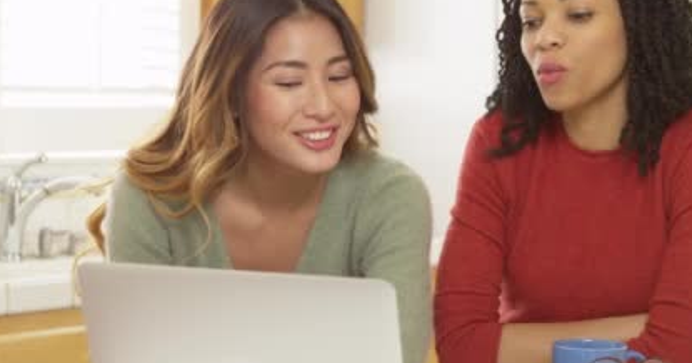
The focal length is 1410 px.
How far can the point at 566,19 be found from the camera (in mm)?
1985

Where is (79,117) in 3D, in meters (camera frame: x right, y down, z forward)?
(-0.67, -0.16, 3.61)

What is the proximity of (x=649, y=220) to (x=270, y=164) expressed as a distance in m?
0.55

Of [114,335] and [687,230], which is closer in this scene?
[114,335]

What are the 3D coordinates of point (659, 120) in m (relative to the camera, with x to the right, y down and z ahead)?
(0.45, -0.09, 2.01)

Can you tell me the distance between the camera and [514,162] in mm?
2082

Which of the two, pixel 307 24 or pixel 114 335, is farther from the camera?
pixel 307 24

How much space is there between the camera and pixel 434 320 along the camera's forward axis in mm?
2042

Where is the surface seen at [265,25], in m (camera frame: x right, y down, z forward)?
(-0.11, -0.21, 1.90)

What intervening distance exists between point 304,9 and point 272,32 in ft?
0.21

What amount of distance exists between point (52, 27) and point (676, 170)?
1993mm

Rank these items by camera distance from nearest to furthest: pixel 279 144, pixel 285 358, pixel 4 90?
pixel 285 358
pixel 279 144
pixel 4 90

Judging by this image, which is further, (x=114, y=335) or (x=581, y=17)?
(x=581, y=17)

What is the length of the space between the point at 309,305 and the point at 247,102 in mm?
758

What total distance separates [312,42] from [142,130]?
1947 millimetres

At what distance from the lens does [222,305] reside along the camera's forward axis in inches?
49.1

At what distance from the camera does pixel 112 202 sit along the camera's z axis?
1964 millimetres

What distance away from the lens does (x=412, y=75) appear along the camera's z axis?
3858 mm

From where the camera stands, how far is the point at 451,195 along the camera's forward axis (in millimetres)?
3731

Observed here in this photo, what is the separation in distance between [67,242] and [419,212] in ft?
5.83

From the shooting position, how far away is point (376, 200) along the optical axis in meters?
1.96

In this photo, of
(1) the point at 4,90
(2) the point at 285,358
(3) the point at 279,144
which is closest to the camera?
(2) the point at 285,358

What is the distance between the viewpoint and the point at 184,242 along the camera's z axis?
1969 mm
